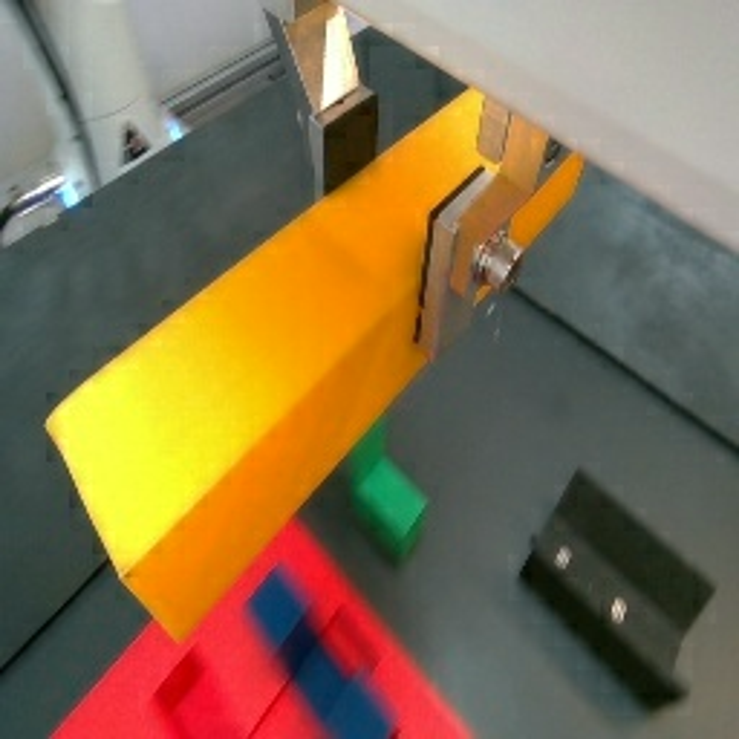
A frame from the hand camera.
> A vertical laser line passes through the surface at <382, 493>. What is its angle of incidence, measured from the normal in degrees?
1 deg.
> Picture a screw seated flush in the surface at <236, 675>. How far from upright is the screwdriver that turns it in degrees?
2 deg.
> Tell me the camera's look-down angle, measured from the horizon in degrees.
50 deg.
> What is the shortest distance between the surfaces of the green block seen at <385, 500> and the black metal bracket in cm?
8.7 cm.
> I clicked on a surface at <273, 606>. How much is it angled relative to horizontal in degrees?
3 deg.
